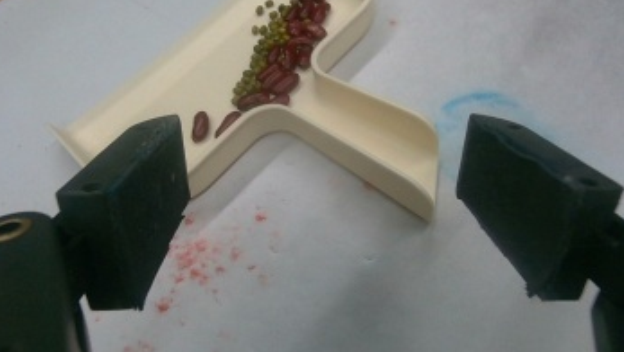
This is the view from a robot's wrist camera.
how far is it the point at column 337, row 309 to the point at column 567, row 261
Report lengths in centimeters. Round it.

8cm

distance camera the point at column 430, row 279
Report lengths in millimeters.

138mm

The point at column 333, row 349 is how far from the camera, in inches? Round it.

5in

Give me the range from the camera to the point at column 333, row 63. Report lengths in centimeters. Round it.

20cm

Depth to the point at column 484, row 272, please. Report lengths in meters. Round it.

0.14m

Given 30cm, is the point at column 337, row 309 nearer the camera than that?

yes

